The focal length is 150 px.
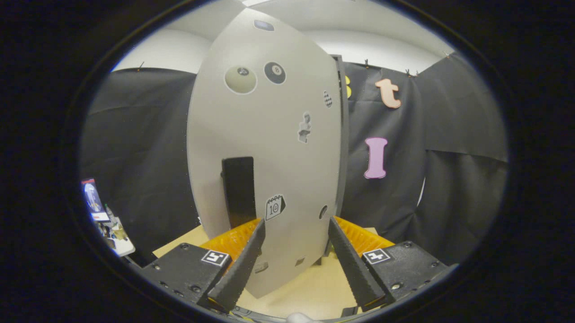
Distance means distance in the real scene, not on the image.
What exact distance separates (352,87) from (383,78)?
0.284 metres

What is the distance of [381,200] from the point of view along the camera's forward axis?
836 millimetres

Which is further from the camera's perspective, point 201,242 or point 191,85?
point 191,85

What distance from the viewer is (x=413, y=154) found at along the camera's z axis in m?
0.724

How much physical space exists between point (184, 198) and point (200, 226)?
12.53 inches

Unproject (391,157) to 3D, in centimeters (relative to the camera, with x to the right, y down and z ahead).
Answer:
(62.6, -7.4, 77.6)

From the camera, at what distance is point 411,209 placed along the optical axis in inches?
30.23

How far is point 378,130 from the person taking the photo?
0.773 metres

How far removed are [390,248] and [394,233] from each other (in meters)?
1.192

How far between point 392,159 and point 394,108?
395mm

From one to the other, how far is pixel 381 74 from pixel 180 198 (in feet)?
6.031

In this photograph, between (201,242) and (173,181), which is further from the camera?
(173,181)

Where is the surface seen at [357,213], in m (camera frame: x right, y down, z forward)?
(0.447, 0.365, 0.895)

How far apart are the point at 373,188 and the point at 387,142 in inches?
13.49

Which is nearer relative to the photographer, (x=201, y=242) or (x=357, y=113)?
(x=201, y=242)

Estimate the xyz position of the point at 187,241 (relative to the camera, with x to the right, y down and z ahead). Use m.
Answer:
(-0.620, 0.503, 0.590)

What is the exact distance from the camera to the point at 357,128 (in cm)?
80.8

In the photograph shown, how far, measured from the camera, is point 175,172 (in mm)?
865

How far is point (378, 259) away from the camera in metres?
0.064

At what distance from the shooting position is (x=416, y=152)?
714mm

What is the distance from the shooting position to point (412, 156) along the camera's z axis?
0.728m
